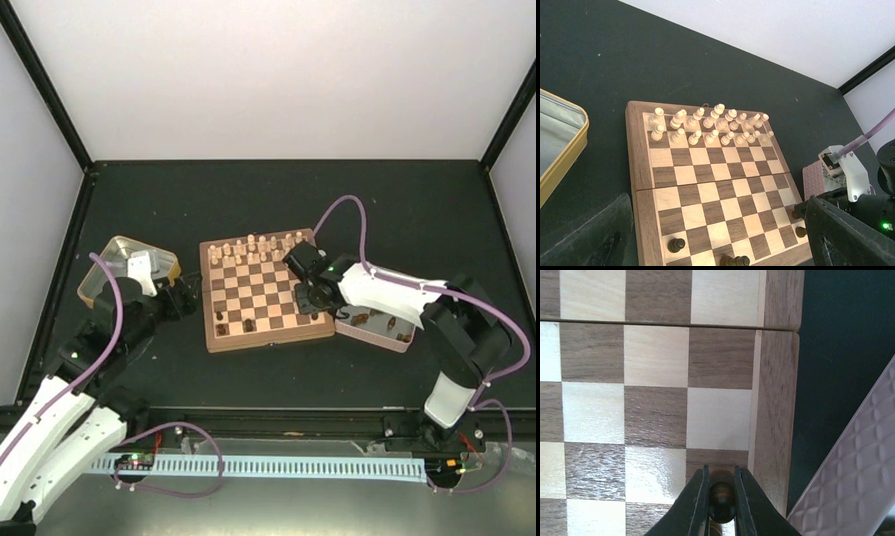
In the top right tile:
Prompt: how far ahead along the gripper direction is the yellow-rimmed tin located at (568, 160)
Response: 5.3 in in the pointing direction.

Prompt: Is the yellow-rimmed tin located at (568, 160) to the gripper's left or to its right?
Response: Looks like left.

